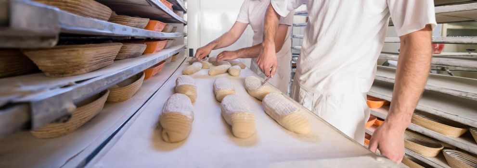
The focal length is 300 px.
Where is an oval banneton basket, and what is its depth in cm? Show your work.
Pixel: (73, 58)
Endpoints: (28, 57), (117, 54)
Span in pixels = sqrt((117 - 28)**2 + (57 - 54)**2) = 89 px
Actual span ~ 26.8 cm
Depth = focal length * actual span / span in pixels = 300 * 26.8 / 89 = 90.3 cm
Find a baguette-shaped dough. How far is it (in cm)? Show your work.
Pixel: (176, 118)
Endpoints: (173, 142), (180, 93)
Span in pixels = sqrt((180 - 173)**2 + (142 - 93)**2) = 49 px
Actual span ~ 17.7 cm
Depth = focal length * actual span / span in pixels = 300 * 17.7 / 49 = 108.4 cm
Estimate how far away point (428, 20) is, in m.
1.19
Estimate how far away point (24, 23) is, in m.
0.54
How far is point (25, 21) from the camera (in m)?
0.54
